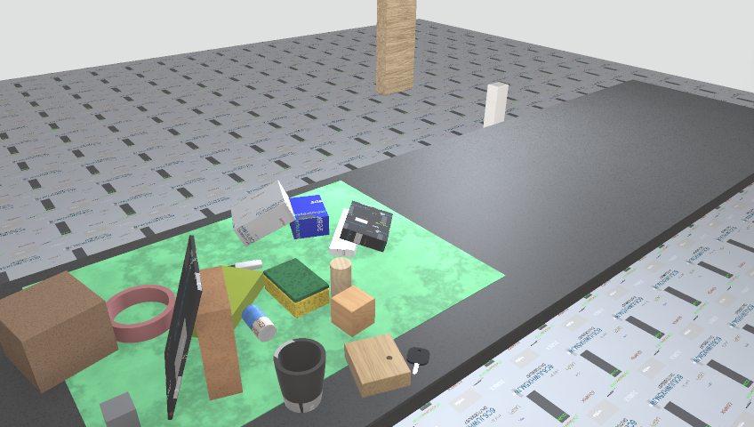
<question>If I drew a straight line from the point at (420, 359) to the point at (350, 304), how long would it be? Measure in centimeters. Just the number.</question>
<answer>11</answer>
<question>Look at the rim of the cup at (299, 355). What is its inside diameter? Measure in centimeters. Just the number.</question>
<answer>5</answer>
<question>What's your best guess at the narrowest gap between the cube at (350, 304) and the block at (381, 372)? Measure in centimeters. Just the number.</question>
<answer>3</answer>
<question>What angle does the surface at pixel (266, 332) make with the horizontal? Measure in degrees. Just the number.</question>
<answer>89</answer>
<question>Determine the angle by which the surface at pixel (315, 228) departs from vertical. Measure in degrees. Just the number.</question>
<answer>0</answer>
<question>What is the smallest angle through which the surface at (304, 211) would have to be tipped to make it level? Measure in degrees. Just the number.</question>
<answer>0</answer>
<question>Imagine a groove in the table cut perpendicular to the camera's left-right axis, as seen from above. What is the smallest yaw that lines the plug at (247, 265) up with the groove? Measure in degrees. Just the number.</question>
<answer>72</answer>
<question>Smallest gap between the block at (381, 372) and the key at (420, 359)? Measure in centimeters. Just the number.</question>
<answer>1</answer>
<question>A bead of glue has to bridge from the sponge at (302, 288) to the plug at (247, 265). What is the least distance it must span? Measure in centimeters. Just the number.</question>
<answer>5</answer>
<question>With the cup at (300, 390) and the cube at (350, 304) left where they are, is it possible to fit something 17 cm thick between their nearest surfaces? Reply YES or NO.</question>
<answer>NO</answer>
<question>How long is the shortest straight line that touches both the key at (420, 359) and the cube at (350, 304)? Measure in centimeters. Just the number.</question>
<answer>7</answer>
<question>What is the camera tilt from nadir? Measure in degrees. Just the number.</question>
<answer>61</answer>
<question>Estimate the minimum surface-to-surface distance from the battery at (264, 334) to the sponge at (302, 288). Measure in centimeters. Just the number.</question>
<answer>3</answer>
